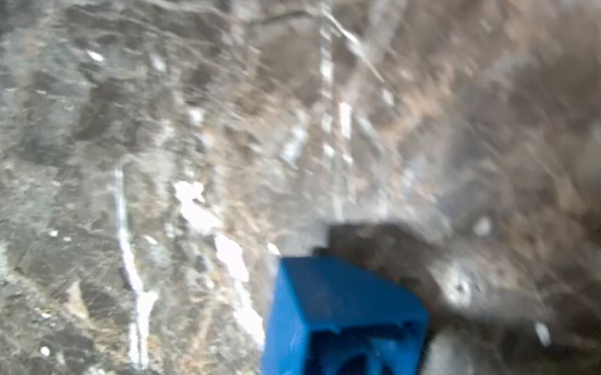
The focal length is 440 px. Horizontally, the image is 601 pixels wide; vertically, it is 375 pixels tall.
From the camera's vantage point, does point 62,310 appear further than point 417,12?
Yes

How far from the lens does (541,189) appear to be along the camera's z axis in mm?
92

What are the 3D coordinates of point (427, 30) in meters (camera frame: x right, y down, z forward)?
(0.031, -0.036, 0.102)

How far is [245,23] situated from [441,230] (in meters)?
0.079

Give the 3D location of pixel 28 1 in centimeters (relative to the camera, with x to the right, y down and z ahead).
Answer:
(-9.8, -6.6, 19.2)

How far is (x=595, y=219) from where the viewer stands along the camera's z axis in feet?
0.283

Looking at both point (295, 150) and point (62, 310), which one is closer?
point (295, 150)

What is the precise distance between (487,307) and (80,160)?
0.512 ft

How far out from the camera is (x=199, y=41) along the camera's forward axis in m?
0.145

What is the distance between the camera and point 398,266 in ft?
0.388

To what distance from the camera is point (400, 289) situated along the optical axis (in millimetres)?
118

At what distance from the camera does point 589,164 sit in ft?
0.279

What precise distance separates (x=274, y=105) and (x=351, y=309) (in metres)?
0.058

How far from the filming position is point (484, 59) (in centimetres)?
9.4

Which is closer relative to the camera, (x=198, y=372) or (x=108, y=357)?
(x=198, y=372)

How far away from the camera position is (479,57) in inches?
3.74

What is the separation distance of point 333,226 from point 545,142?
0.062 metres
